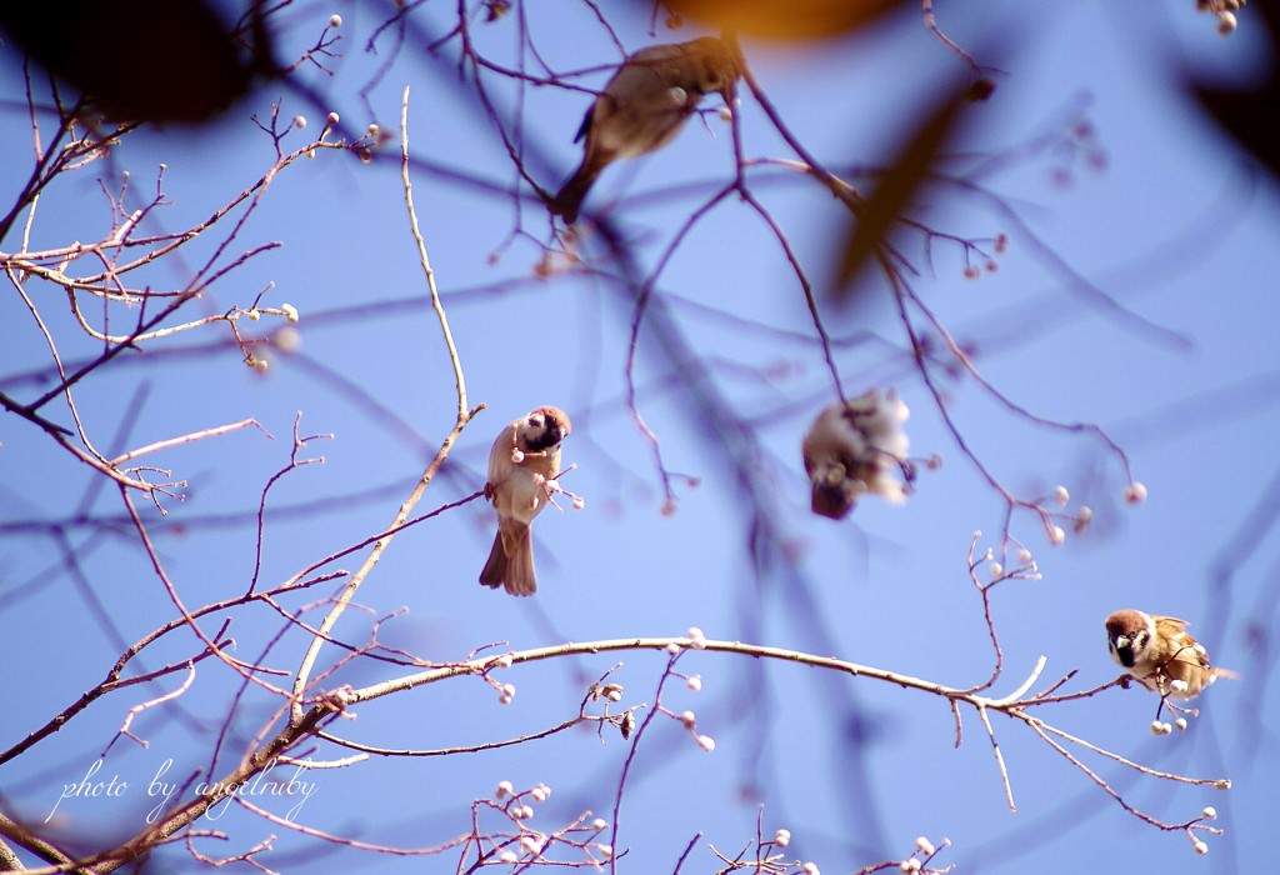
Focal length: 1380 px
range the perched sparrow on branch at <646, 108> to the sparrow at <521, 494> (cm):
31.0
range point <876, 23> to point <849, 9> (cm):
1.3
range point <1193, 100> to point <890, 428> (cm):
19.7
nearer the camera, the perched sparrow on branch at <646, 108> or the sparrow at <521, 494>:
perched sparrow on branch
